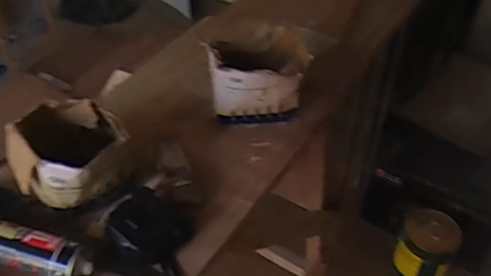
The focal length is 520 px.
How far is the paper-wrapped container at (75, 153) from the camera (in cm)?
65.0
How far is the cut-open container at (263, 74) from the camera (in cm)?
79.6
